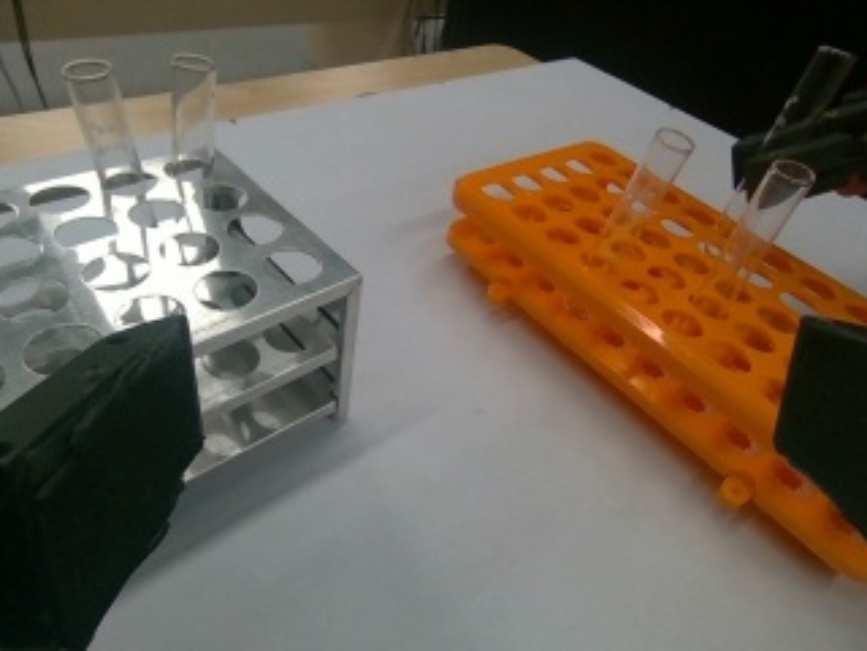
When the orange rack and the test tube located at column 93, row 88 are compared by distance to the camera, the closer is the test tube.
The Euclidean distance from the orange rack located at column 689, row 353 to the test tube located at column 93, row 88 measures 23 centimetres.
